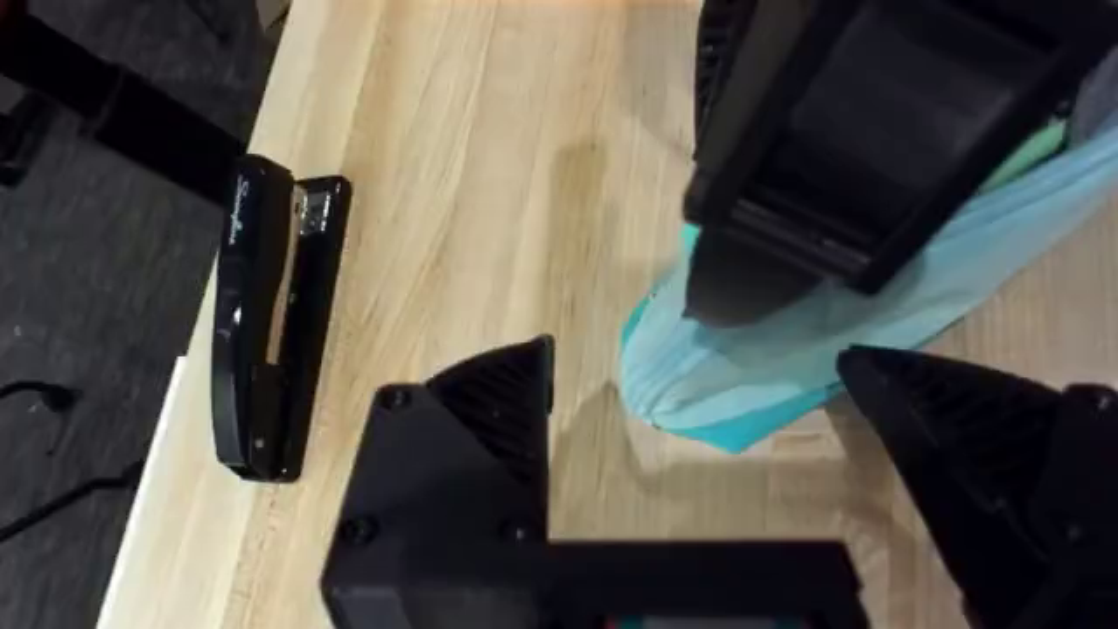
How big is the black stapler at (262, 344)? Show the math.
Physical size ≈ 16.9 cm
Endpoints: (239, 476), (293, 177)
Size in the image = √((293 - 239)² + (476 - 177)²) = 304 px
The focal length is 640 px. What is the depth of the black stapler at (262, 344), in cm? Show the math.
Distance = focal length · physical size / size in the image = 640 · 16.9 / 304 = 35.6 cm
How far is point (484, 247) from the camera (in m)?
0.353
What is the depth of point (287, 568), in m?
0.344
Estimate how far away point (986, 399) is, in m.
0.172
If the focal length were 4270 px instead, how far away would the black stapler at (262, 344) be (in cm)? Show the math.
Distance = focal length · physical size / size in the image = 4270 · 16.9 / 304 = 237.4 cm
